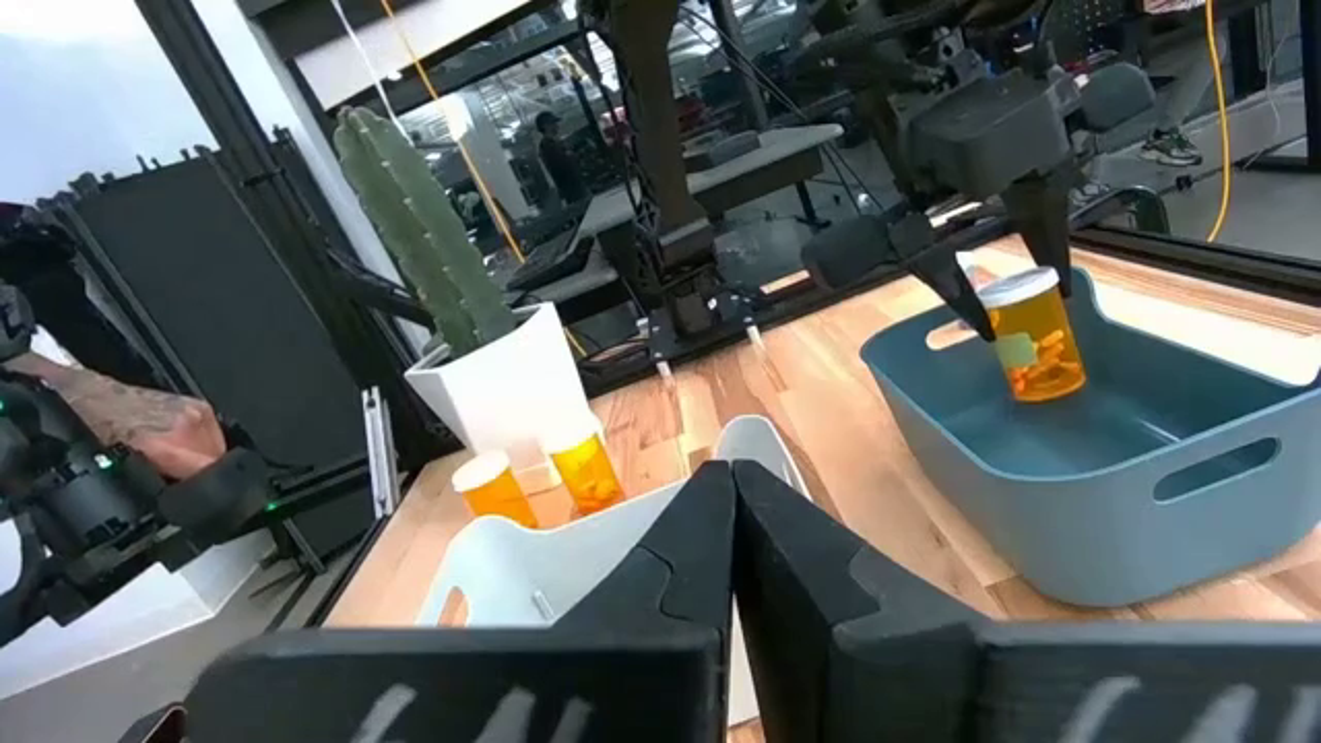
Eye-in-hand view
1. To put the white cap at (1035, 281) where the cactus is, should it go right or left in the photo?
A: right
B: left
B
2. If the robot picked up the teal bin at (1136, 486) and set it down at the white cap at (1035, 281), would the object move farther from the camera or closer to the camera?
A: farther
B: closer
A
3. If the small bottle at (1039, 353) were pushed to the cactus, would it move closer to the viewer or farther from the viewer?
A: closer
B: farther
B
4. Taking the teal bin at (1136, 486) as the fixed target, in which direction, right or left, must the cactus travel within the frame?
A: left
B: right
B
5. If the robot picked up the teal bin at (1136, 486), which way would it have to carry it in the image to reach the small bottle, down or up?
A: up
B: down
A
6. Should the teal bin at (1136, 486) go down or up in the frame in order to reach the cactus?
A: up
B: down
A
